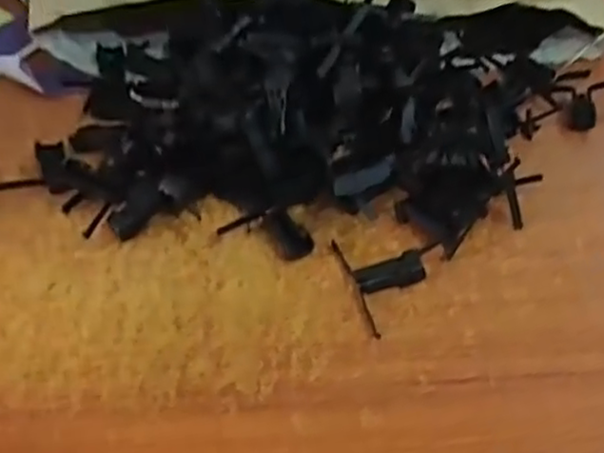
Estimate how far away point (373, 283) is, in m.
0.45
